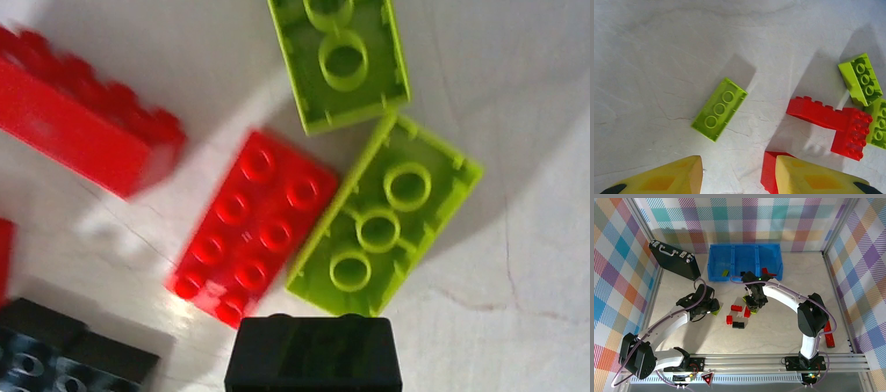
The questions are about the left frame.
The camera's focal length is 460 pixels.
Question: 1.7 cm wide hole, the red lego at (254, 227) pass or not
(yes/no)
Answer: No.

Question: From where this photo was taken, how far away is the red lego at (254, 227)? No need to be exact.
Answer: Its depth is about 14 cm.

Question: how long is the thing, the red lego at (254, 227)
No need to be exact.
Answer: 6 cm end to end.

